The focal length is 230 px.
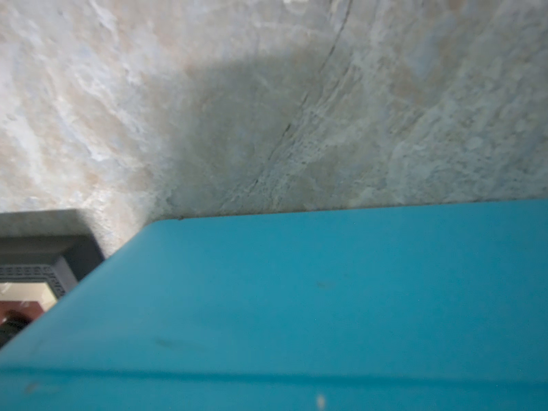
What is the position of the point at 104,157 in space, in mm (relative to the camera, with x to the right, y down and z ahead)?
(-61, -16, 89)

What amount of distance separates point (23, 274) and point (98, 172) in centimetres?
4.9

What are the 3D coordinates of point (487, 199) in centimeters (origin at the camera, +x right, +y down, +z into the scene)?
(6.9, -0.2, 7.0)

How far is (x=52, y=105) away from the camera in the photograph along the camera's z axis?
0.276 feet

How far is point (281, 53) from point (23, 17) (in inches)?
3.06

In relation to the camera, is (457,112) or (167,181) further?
(167,181)

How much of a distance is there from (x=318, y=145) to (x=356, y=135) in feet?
0.039

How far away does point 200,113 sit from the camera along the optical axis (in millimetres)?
76

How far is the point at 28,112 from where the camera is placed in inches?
3.41

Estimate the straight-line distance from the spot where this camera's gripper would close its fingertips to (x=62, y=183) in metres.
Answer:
0.105

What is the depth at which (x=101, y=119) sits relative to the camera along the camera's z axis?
0.083 metres

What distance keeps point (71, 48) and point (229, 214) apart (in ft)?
0.222

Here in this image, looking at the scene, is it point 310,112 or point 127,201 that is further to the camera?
point 127,201

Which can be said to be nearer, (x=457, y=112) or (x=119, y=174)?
(x=457, y=112)

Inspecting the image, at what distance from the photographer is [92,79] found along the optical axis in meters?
0.078

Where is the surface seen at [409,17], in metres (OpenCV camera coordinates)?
(0.035, -0.045, 0.056)

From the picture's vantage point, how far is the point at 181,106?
76mm

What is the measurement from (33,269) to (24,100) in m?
0.058

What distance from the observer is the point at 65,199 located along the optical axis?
0.100 m

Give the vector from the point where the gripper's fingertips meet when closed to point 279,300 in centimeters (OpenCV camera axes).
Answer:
(-0.5, -3.0, -4.5)

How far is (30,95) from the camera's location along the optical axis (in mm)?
84

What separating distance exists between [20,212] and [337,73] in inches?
5.42

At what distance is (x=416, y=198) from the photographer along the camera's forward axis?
7.4cm

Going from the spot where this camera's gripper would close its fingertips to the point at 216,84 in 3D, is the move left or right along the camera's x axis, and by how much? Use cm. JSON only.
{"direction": "left", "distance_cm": 2.3}
